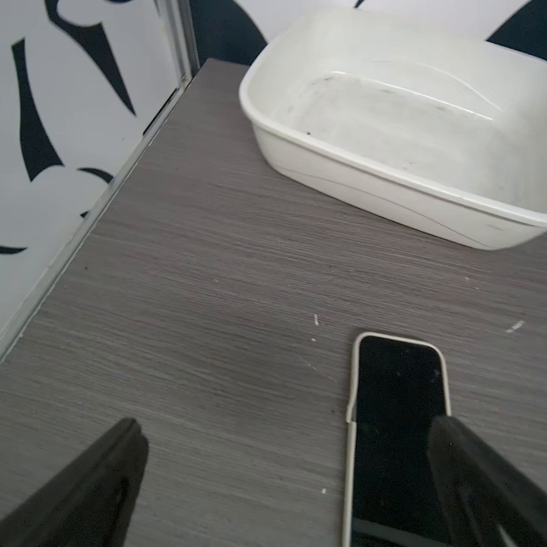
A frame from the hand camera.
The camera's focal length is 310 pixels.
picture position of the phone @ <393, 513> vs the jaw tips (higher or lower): lower
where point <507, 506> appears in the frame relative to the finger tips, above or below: below
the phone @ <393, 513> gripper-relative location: right 76 mm, then down 145 mm, then forward 50 mm
